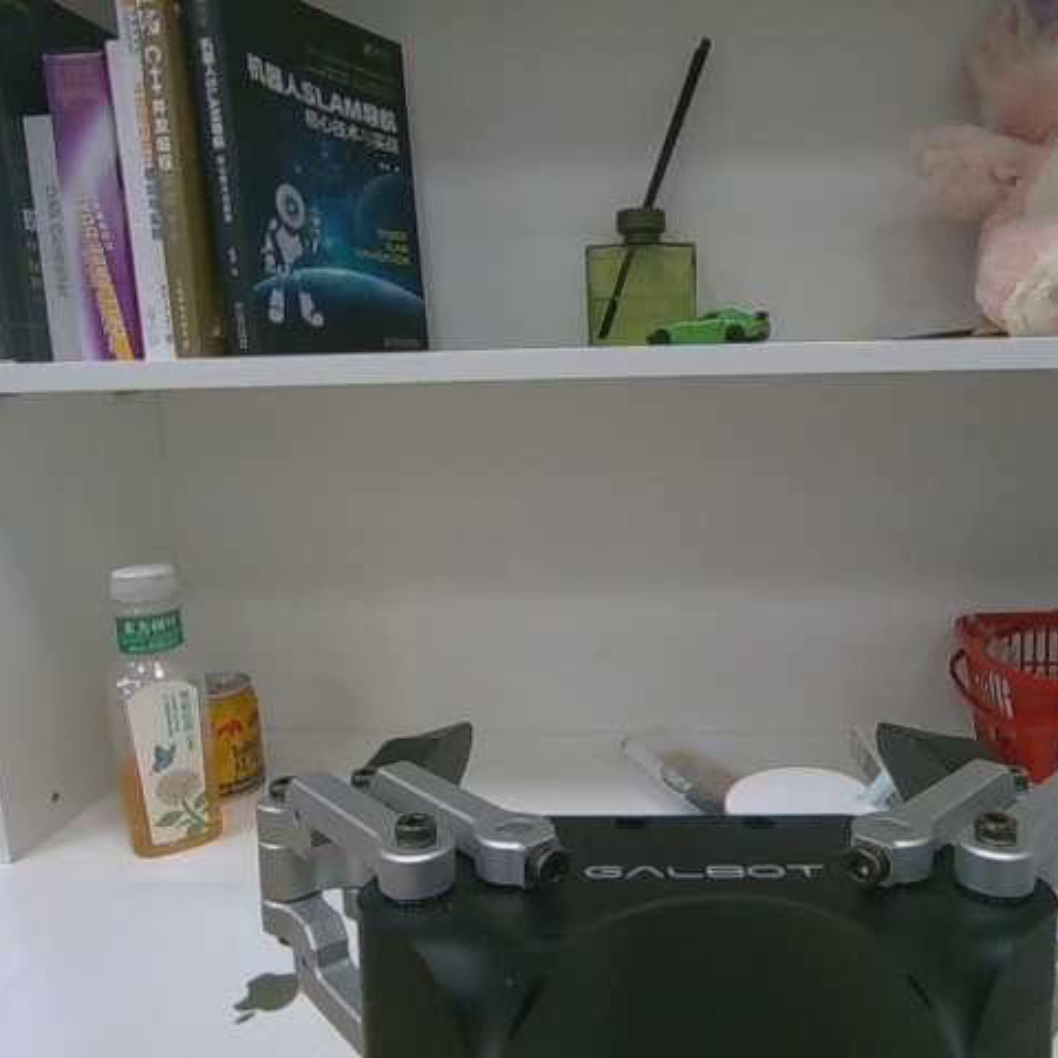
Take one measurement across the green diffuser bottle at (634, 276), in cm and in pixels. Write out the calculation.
Physical size ~ 8.8 cm
Opposite edges: (587, 276), (695, 276)
Size in the image = 695 - 587 = 108 px
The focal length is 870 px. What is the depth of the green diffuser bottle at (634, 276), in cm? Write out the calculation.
Distance from the camera = focal length * physical size / size in the image = 870 * 8.8 / 108 = 70.9 cm
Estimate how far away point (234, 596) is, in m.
0.816
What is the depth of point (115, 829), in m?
0.650
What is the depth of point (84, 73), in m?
0.570
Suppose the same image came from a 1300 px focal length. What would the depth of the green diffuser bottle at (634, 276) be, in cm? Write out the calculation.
Distance from the camera = focal length * physical size / size in the image = 1300 * 8.8 / 108 = 105.9 cm
